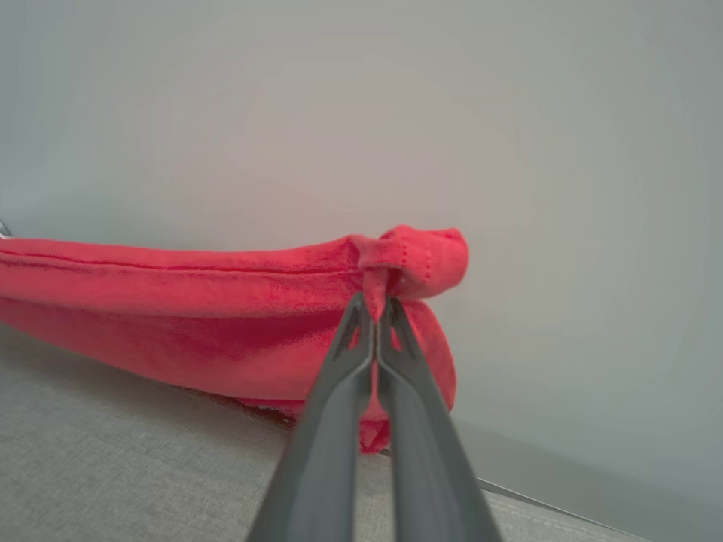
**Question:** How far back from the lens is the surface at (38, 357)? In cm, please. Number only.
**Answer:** 25.2

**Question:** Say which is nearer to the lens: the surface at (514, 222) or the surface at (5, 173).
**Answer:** surface at (514, 222)

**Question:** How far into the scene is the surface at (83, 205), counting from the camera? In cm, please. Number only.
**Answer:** 44.6

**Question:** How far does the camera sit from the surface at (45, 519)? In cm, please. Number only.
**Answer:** 16.8

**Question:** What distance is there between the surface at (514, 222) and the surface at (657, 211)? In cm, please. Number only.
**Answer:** 9.2

